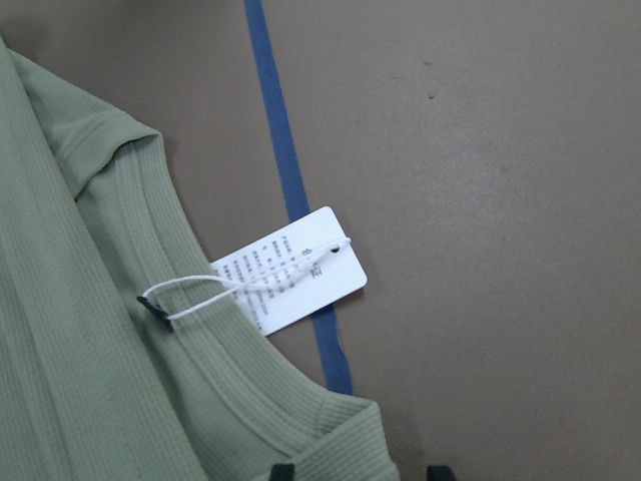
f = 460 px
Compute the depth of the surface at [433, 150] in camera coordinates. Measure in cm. That's 20.8 cm.
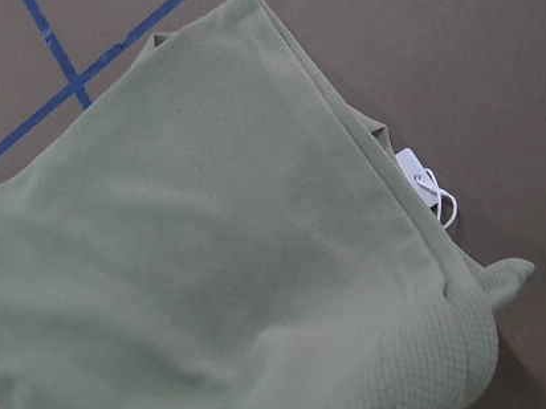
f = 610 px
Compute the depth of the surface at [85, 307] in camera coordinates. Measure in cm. That's 43.0 cm.
